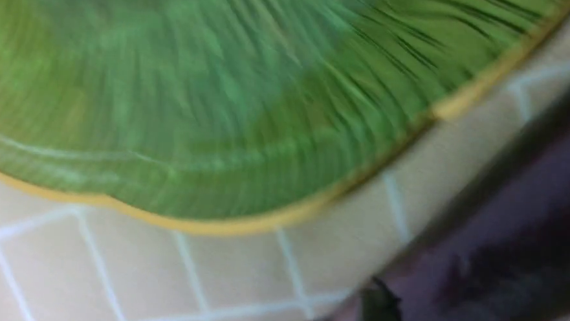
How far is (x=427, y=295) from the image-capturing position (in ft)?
0.480

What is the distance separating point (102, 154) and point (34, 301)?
0.085 meters

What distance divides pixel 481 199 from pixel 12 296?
0.201m

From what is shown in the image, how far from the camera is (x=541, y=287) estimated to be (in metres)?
0.137

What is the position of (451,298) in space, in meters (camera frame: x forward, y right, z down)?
(0.145, 0.042, 0.035)

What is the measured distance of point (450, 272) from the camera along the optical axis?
14.4cm

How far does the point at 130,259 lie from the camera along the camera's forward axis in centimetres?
21.3

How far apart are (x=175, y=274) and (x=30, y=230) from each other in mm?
68

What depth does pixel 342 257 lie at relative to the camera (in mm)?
175

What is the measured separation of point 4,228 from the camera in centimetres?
23.6

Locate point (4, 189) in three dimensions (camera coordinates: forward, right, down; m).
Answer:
(0.228, -0.109, 0.011)

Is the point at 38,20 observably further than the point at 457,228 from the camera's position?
Yes

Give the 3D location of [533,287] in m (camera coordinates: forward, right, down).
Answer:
(0.137, 0.059, 0.030)

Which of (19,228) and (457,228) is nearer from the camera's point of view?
(457,228)

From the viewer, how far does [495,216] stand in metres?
0.139

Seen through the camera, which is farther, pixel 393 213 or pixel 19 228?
pixel 19 228

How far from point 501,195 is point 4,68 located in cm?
17.3

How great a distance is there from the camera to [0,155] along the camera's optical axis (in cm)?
21.9

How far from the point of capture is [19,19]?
211 millimetres

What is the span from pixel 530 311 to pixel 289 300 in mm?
75

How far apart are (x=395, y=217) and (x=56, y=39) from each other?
0.134 metres
